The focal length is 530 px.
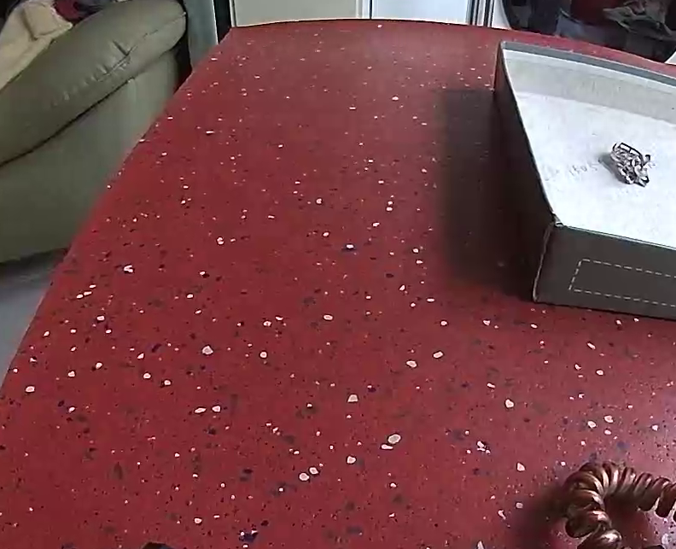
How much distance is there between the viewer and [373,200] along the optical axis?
9.15 inches

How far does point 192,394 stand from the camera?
162 mm

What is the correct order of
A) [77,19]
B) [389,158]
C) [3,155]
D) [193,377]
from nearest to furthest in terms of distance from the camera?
[193,377]
[389,158]
[3,155]
[77,19]

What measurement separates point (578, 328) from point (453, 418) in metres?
0.061

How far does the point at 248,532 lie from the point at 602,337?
0.133 m

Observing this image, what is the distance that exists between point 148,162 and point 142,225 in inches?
2.43

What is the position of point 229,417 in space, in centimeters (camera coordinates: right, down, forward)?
(-3.4, 4.2, 15.4)

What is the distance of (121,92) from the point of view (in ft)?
2.634

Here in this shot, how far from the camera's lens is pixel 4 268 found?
3.587 feet

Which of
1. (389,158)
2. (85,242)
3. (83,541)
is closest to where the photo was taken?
(83,541)

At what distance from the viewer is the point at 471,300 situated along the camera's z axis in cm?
18.3

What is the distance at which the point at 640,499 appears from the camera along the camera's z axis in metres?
0.115

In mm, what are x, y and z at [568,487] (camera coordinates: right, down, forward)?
(63, 57, 126)

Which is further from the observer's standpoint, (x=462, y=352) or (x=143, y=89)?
(x=143, y=89)

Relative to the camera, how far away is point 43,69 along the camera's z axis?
0.745 metres

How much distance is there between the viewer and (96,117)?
79.9 centimetres

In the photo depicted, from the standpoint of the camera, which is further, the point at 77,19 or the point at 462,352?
the point at 77,19

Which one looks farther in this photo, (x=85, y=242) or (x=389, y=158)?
(x=389, y=158)

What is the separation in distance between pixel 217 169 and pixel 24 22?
884mm

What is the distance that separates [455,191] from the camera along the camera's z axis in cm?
23.5

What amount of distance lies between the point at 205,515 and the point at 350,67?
31.8 cm

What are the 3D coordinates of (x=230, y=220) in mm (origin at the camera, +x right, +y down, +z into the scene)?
(-47, -25, 229)

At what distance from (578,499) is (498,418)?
0.038 metres
